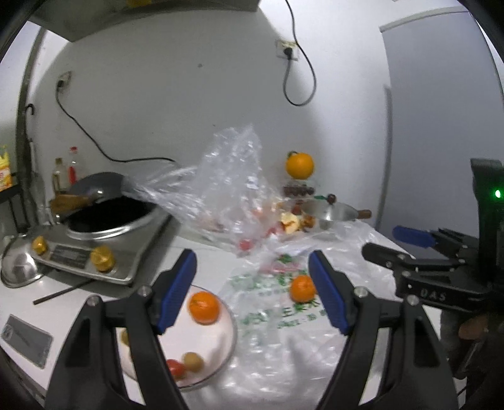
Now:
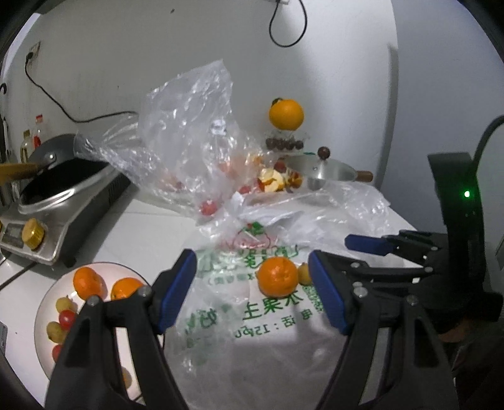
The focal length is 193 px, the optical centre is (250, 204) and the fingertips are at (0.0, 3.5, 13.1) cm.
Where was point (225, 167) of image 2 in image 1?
[258, 214]
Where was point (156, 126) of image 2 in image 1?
[202, 180]
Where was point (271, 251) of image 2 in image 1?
[295, 274]
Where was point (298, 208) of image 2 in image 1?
[314, 243]
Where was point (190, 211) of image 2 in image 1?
[230, 247]
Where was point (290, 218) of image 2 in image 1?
[308, 250]
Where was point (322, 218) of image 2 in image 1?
[331, 249]
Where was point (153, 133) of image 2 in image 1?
[200, 185]
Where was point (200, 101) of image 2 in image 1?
[238, 163]
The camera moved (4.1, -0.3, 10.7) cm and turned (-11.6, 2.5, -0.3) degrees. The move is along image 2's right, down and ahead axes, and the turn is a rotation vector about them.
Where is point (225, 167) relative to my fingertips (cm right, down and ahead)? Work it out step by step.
Same point in image 1: (258, 214)
Lens distortion: small
Without the rotation = (258, 214) rotated by (11.6, -2.5, 0.3) degrees = (250, 175)
Disparity in x = 250 - 225 = 25 px
Pixels from centre = 250 - 250 = 0 px
Depth = (focal length * move right - pixels from centre * move ahead) / disparity = (193 * 4.1 - 0 * 10.7) / 25 = (791.3 - 0) / 25 = 791.3 / 25 = 31.7 cm
Right of the camera = (x - centre x) * depth / focal length = (225 - 250) * 31.7 / 193 = -4.1 cm
Down from the camera = (y - centre y) * depth / focal length = (167 - 204) * 31.7 / 193 = -6.1 cm
From the fingertips = (right, down, depth) - fingertips = (-4.1, -6.1, 31.7) - (0.0, 3.5, 13.1) = (-4.1, -9.6, 18.6) cm
Between the fingers? no
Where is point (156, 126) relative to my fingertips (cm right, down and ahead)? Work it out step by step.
Same point in image 1: (202, 180)
Lens distortion: too large to triangulate
Depth by eye: about 24.9 cm
Right of the camera: about -14.1 cm
Down from the camera: about -11.6 cm
From the fingertips = (right, down, depth) - fingertips = (-14.1, -11.6, 24.9) - (0.0, 3.5, 13.1) = (-14.1, -15.1, 11.8) cm
Between the fingers? no
